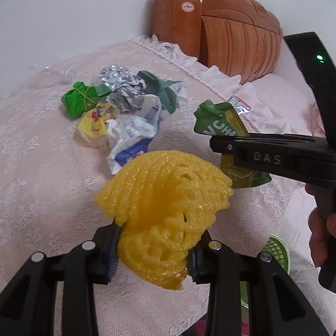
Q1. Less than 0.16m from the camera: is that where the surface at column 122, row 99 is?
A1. nope

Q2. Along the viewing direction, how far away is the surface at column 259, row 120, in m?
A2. Roughly 0.292m from the viewpoint.

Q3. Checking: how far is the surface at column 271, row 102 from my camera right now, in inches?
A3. Roughly 37.0in.

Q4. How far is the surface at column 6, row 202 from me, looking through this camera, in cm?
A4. It's about 15.7cm away.

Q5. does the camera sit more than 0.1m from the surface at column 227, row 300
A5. nope

